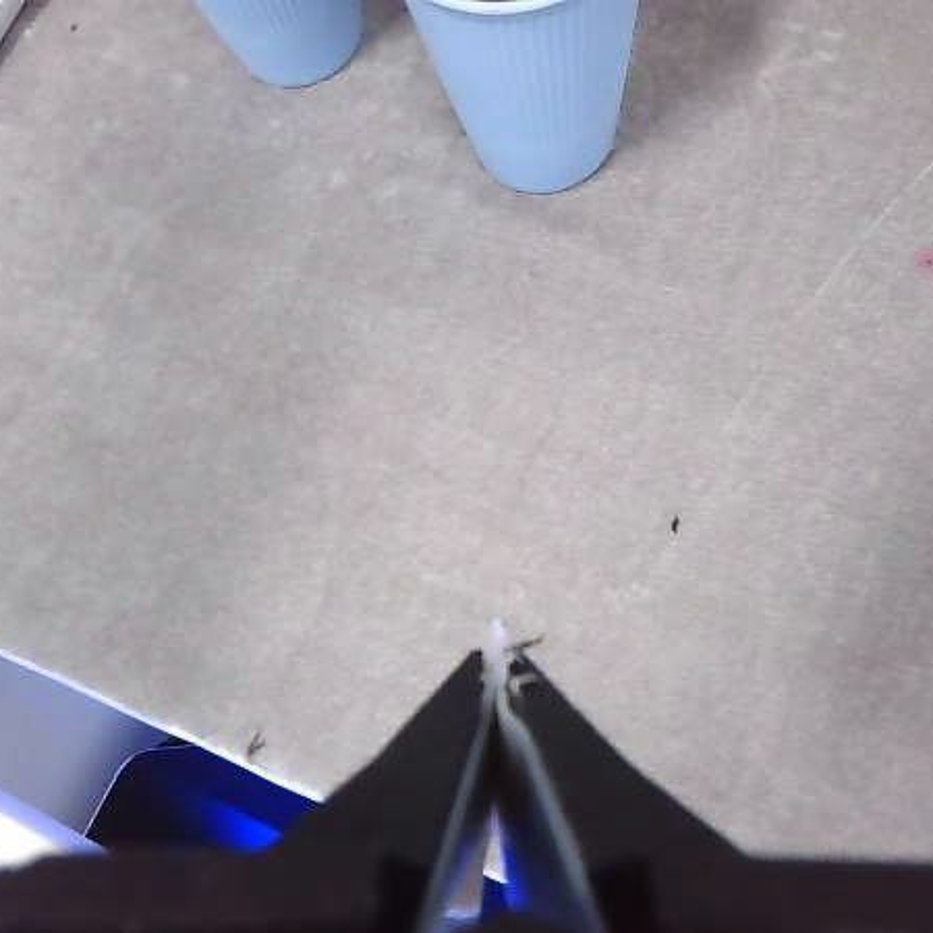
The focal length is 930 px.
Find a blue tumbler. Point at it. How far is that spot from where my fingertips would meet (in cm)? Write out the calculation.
Where the fingertips would meet: pixel (498, 674), depth ≈ 13.4 cm
Blue tumbler: pixel (291, 42), depth ≈ 36.2 cm
Ahead = object depth - fingertip depth = 36.2 - 13.4 = 22.8 cm
Right of the fingertips ≈ -8.0 cm
Down from the fingertips ≈ -20.0 cm
Distance = √(ahead² + right² + down²) = √(22.8² + (-8.0)² + (-20.0)²) = 31.4 cm
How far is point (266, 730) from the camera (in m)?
0.322
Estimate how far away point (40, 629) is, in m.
0.343
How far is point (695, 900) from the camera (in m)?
0.055
